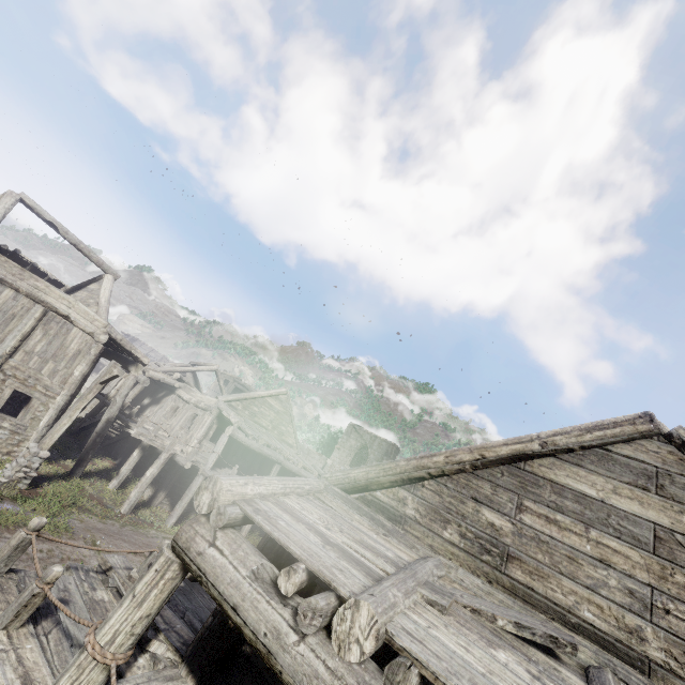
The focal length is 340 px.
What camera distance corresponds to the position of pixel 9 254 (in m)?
17.0

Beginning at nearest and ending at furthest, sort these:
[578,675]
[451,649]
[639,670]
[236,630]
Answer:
[451,649]
[578,675]
[639,670]
[236,630]

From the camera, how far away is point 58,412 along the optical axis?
13.5m

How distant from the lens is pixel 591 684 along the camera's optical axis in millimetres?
3262

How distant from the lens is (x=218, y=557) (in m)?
3.63

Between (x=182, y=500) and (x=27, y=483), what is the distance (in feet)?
20.5

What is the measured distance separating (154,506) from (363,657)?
18045 mm

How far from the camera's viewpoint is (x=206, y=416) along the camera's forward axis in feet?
62.6

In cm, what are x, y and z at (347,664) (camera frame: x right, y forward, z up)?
(4, 279, -262)

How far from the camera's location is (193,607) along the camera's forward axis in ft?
21.4

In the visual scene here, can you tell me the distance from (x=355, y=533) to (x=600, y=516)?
3.23 m

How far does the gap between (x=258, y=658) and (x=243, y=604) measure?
2.43m

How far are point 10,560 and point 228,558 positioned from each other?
372 cm

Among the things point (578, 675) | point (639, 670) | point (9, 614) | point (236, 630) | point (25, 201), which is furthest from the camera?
point (25, 201)

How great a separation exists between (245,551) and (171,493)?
56.4 feet

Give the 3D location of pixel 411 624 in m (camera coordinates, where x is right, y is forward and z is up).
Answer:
(0.62, 3.08, -2.53)

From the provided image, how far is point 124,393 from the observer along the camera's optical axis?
15367 millimetres

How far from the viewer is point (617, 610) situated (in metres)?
4.00

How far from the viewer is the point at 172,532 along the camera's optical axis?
15.2 meters

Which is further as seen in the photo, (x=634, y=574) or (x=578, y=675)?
(x=634, y=574)

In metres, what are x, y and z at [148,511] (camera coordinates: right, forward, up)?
(-8.84, 15.58, -7.67)

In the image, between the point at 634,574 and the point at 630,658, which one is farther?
the point at 634,574

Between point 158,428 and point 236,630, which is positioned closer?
point 236,630
